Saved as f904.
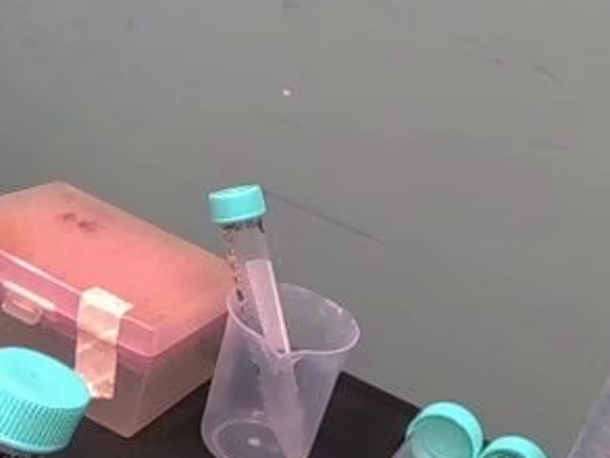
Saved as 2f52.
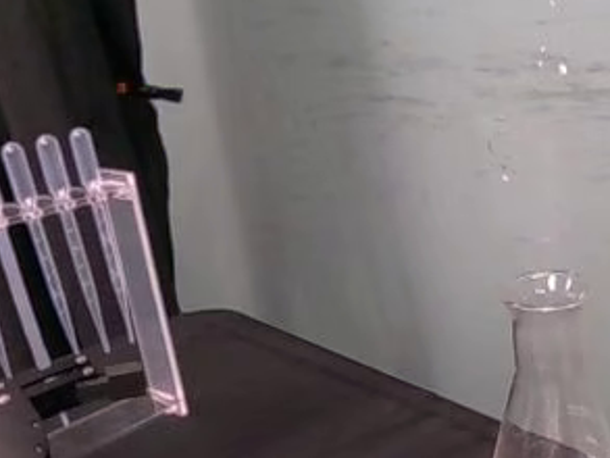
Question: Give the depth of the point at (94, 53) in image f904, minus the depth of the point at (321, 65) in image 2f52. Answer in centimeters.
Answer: -29.9

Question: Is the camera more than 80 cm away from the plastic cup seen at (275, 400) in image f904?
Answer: no

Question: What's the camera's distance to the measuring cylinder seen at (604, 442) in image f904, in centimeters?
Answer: 29.0

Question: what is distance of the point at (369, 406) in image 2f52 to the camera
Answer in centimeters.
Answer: 60.5

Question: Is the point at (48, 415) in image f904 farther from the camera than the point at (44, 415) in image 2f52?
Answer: no

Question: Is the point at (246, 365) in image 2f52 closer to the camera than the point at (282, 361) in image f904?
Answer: no

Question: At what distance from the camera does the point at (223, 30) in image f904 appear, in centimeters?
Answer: 72.5

